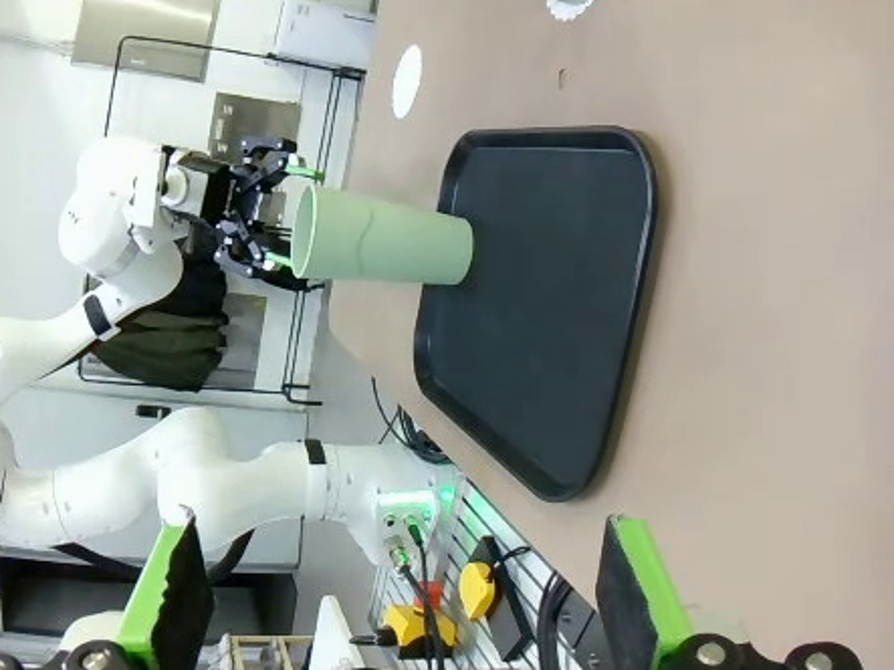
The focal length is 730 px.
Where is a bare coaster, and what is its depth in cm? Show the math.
Location: (408, 75)
Edges: (397, 118), (415, 45)
Size in pixels = sqrt((415 - 397)^2 + (118 - 45)^2) = 75 px
Actual size: about 9.9 cm
Distance from the camera = focal length * actual size / size in pixels = 730 * 9.9 / 75 = 96.4 cm
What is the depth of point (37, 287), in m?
4.09
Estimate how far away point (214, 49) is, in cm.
400.5
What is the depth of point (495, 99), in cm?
66.2
